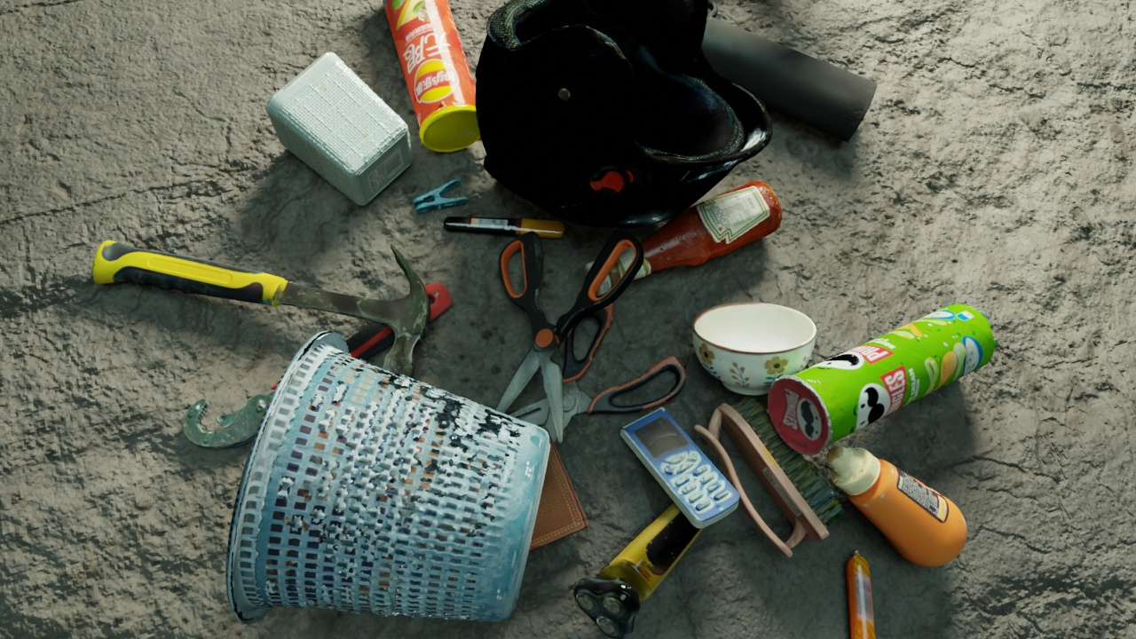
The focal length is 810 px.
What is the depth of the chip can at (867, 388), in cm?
75.0
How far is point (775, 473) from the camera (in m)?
0.71
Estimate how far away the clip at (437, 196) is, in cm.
83.7
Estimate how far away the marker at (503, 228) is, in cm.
83.2
